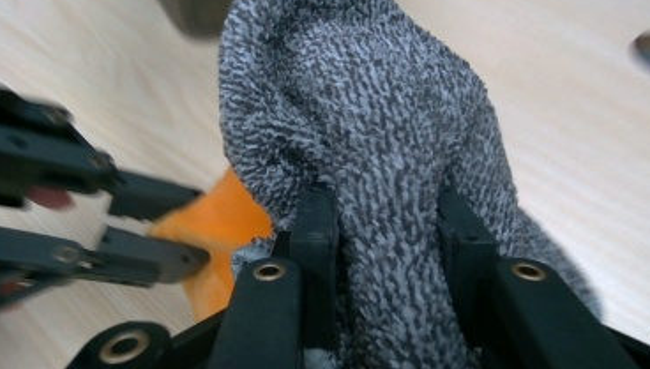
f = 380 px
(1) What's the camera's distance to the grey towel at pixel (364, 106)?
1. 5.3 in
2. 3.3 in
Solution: 2
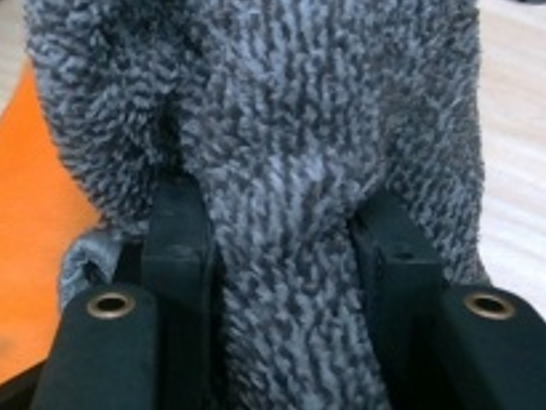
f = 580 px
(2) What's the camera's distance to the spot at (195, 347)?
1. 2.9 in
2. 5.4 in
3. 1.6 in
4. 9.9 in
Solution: 1
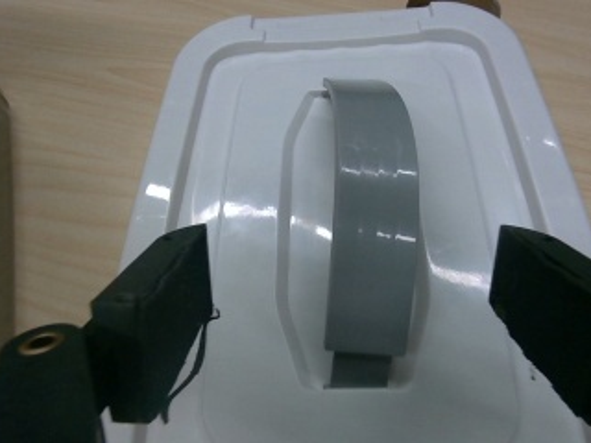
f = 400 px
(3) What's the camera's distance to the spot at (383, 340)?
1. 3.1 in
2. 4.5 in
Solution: 2
